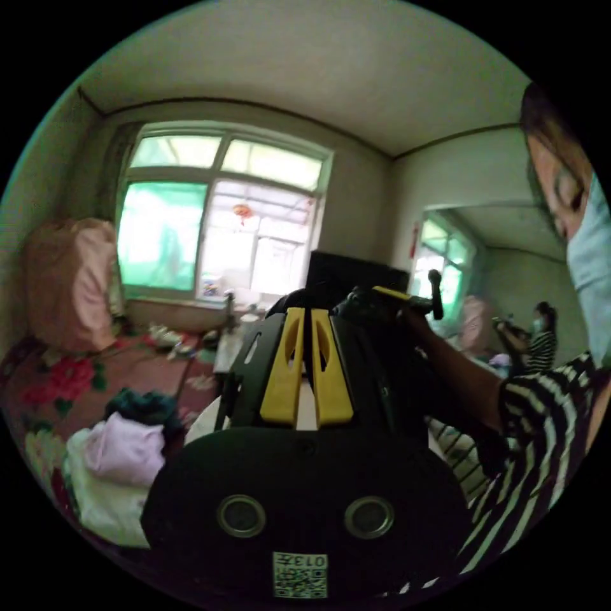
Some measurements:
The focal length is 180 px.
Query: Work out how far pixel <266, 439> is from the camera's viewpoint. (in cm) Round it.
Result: 5 cm
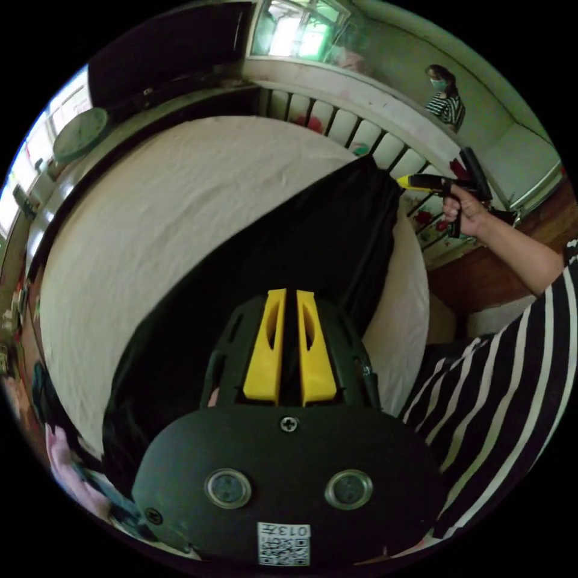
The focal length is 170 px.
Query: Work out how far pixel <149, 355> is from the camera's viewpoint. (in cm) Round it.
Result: 21 cm
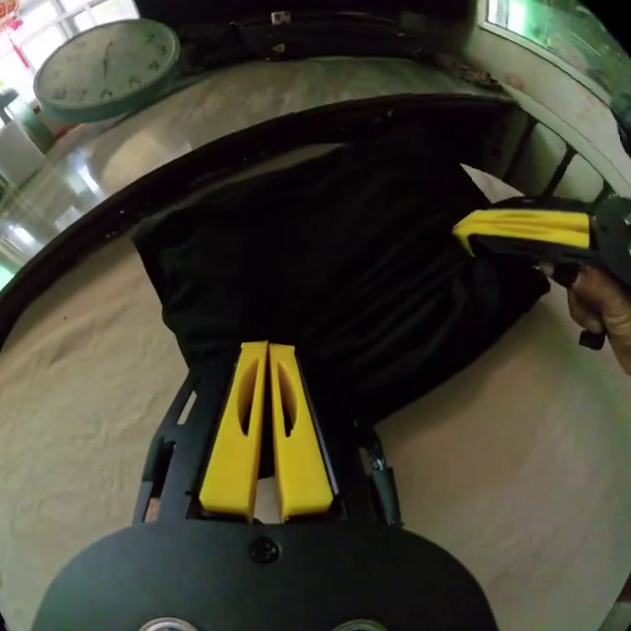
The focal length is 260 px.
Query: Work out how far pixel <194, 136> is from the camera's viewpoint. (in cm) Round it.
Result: 49 cm
